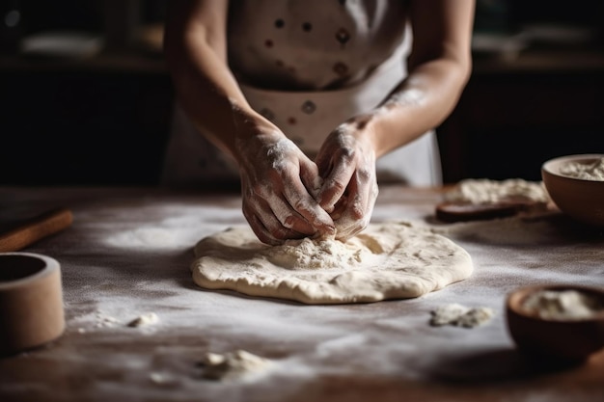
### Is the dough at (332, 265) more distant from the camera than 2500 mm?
Nope.

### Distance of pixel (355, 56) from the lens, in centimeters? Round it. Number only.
169

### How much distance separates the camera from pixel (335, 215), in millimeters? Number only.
1339

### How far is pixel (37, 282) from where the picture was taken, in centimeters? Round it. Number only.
111

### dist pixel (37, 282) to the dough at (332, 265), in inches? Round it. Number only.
14

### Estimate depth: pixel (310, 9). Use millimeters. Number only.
1666

